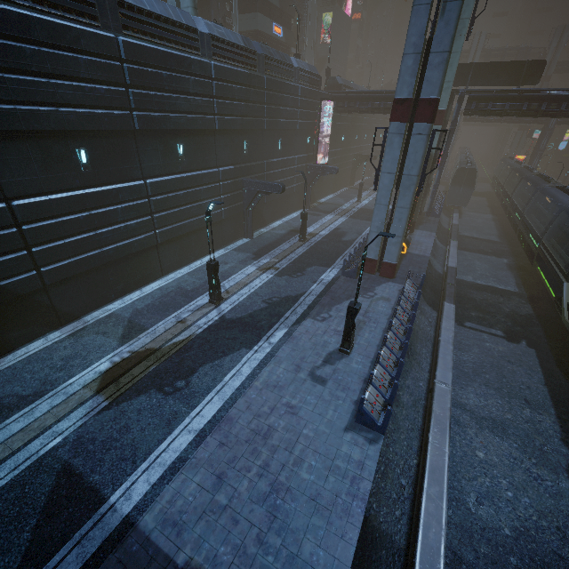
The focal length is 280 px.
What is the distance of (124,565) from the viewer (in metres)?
6.50

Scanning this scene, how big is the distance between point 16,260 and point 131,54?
10.4 m

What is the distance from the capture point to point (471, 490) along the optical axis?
9.09 metres

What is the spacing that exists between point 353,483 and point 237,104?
22.3 meters

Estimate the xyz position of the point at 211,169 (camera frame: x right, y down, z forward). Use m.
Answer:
(-5.03, -7.90, 19.52)

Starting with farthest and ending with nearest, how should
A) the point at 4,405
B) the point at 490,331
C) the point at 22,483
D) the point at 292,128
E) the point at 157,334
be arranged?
the point at 292,128
the point at 490,331
the point at 157,334
the point at 4,405
the point at 22,483

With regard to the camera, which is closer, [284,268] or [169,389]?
[169,389]

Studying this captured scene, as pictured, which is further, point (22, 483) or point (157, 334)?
point (157, 334)

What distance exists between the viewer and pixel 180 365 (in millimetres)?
11797

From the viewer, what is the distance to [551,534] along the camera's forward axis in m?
8.16

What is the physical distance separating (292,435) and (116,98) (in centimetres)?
1602

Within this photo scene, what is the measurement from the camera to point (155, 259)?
17438 millimetres

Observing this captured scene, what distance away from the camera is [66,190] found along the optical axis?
12.6 meters

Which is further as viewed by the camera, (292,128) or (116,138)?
(292,128)

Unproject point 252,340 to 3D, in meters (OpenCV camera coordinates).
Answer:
(-1.47, 2.64, 13.29)

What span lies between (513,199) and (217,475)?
40325 mm

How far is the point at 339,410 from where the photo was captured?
402 inches

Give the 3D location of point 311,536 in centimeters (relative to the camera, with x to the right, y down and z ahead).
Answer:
(67, 627, 707)

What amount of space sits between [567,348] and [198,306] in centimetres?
1999

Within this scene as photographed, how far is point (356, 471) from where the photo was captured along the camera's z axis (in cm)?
843

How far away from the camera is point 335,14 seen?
50.7 meters

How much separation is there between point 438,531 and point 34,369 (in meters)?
14.9

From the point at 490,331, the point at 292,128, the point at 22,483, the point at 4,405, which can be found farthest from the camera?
the point at 292,128
